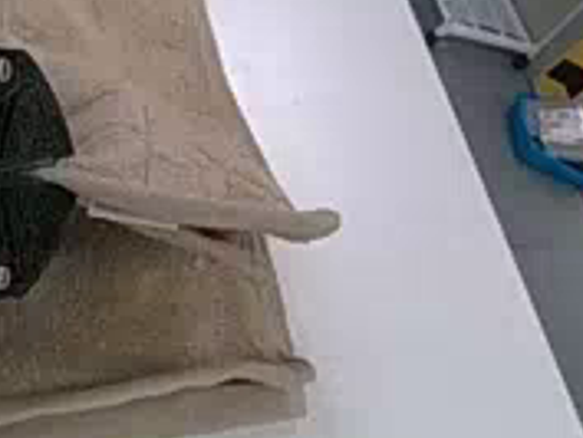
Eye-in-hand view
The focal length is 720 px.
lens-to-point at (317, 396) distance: 29.0 cm.
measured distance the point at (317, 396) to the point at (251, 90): 15.2 cm.
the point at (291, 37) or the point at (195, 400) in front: The point at (195, 400).
